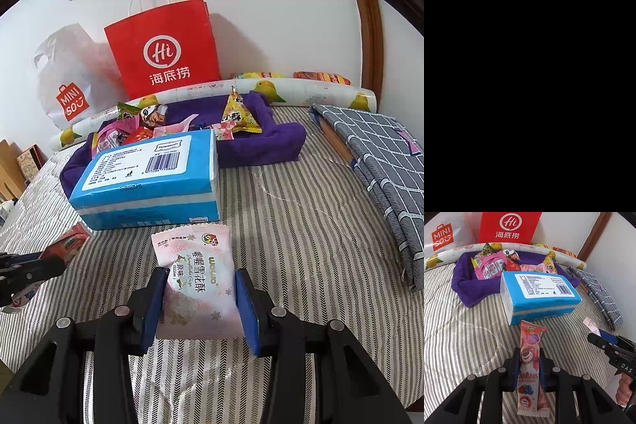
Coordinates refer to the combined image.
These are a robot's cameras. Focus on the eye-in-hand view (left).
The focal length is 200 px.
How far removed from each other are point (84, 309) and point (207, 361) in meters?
0.125

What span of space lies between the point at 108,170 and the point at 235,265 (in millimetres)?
155

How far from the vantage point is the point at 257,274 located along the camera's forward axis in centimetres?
15.4

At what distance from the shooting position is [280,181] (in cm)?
22.4

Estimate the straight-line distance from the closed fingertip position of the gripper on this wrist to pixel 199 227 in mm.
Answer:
33

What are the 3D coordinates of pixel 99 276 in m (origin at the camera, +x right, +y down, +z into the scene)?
(-0.111, 0.063, 0.170)

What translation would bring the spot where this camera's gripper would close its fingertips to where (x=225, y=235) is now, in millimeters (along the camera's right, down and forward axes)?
(15, -27, 4)

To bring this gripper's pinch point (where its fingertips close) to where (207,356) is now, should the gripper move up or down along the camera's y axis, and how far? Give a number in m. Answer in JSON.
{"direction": "down", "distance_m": 0.060}

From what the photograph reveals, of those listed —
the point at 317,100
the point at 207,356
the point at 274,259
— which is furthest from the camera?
the point at 317,100

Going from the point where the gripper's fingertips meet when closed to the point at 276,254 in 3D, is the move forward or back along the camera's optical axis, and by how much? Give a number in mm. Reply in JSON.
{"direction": "forward", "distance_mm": 36}

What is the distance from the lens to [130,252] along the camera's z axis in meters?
0.185

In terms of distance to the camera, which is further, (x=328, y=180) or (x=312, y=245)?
(x=328, y=180)

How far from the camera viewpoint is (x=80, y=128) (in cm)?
39.4

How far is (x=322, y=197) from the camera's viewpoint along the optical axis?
7.80 inches

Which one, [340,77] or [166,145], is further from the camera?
[340,77]

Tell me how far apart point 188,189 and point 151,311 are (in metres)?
0.106

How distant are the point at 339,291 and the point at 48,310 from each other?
0.288m

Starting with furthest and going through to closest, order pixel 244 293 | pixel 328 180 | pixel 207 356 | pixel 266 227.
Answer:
1. pixel 328 180
2. pixel 266 227
3. pixel 207 356
4. pixel 244 293

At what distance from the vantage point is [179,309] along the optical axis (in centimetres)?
9.6

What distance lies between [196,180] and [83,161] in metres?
0.256

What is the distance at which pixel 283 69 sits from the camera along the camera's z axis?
43.3 cm

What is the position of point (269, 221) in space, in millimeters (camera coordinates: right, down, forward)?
(56, 9, 189)

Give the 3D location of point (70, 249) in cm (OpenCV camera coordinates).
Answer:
(-12.6, 3.2, 14.5)

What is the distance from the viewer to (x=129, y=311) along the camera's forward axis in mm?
72

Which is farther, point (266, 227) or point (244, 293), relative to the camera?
point (266, 227)

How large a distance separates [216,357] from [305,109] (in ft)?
1.518

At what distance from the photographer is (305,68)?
16.47 inches
